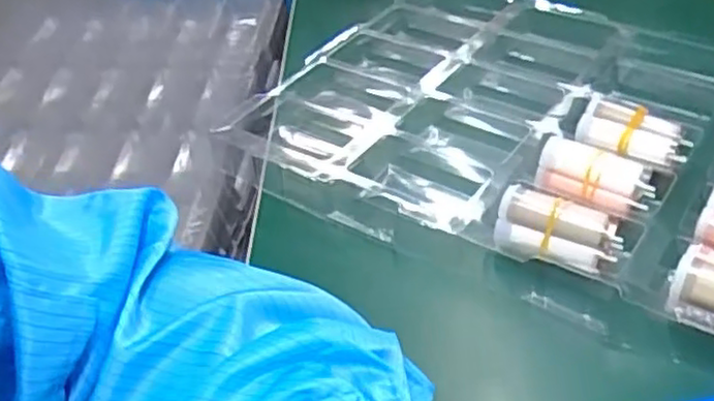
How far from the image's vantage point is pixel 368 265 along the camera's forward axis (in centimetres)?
44.8

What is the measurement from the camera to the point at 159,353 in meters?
0.298

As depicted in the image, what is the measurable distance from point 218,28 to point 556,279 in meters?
0.554

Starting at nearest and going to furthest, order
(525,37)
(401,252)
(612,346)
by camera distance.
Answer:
(612,346), (401,252), (525,37)

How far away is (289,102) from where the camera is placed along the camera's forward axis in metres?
0.549

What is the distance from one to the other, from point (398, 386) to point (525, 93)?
1.125ft

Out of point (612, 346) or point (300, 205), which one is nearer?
point (612, 346)

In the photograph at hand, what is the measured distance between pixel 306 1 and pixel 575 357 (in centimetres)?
56.7

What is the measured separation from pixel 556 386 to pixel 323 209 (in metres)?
0.186

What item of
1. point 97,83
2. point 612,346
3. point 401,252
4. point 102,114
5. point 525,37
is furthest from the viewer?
point 97,83

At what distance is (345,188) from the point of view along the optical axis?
47.2 centimetres

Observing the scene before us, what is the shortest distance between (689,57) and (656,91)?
44 millimetres

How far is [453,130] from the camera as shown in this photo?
0.547 metres

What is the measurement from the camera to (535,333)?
0.396 meters

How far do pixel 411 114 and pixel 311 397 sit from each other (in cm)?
31.7

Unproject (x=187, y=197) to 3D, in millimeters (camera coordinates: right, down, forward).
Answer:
(-142, -2, 621)

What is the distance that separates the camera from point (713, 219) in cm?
38.1

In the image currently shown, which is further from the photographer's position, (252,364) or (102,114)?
(102,114)

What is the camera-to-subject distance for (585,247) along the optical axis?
0.390 meters

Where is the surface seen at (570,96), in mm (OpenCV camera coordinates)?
(153, -74, 498)

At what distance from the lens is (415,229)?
1.457 ft

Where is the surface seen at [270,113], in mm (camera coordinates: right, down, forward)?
(-66, -67, 557)
